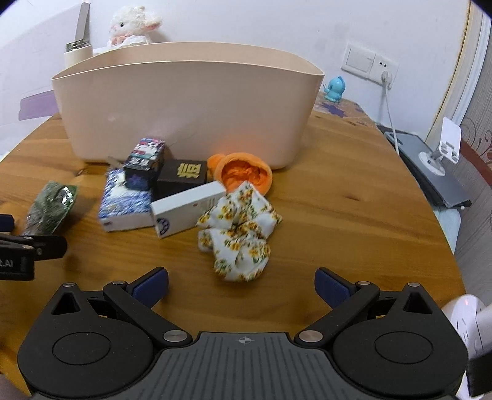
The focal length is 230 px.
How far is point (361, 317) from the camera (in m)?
0.070
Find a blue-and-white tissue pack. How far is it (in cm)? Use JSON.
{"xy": [125, 209], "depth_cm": 16.7}
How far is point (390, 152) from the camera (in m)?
0.362
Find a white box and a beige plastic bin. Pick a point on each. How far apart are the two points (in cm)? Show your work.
White box: pixel (176, 213), depth ≈ 16.6 cm
Beige plastic bin: pixel (209, 99), depth ≈ 17.6 cm
Offset in the image plane ≈ 9.9 cm
Depth offset = 17.6 - 16.6 = 1.0 cm
Total distance = √(offset in the image plane² + depth offset²) = √(9.9² + 1.0²) = 10.0 cm
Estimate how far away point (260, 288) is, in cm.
16.2
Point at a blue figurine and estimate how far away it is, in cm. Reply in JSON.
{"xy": [335, 88], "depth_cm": 48.5}
